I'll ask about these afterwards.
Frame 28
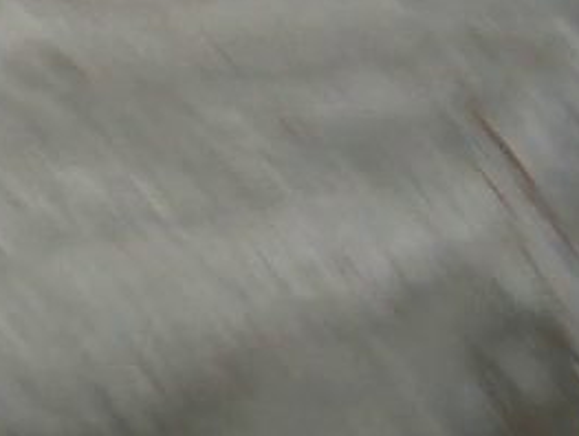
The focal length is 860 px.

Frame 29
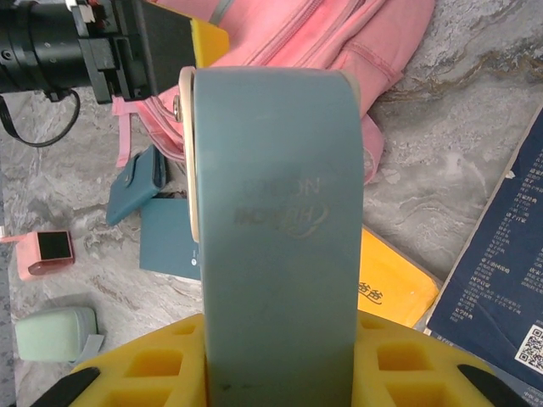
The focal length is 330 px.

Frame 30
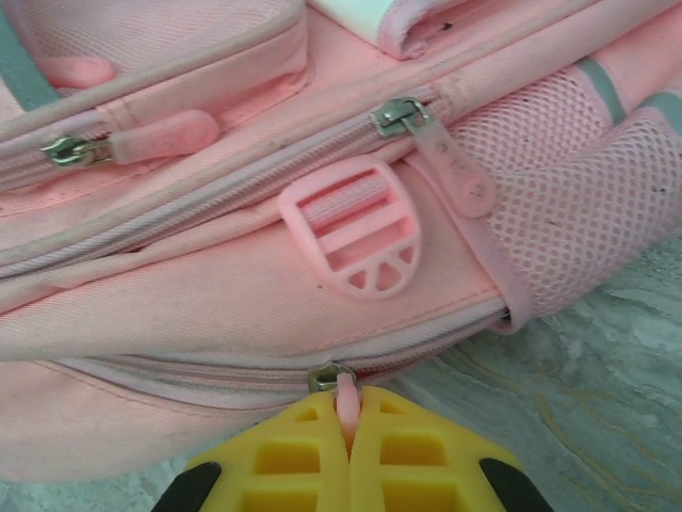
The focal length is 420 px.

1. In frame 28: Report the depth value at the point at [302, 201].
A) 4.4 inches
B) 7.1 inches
B) 7.1 inches
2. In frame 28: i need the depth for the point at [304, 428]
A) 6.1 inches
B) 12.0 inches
A) 6.1 inches
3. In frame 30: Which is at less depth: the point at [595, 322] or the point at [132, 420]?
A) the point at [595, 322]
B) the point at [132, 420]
B) the point at [132, 420]
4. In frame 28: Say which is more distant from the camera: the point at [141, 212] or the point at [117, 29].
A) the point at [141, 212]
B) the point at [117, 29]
B) the point at [117, 29]
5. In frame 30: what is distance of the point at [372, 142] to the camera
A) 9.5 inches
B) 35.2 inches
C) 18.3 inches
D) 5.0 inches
D) 5.0 inches
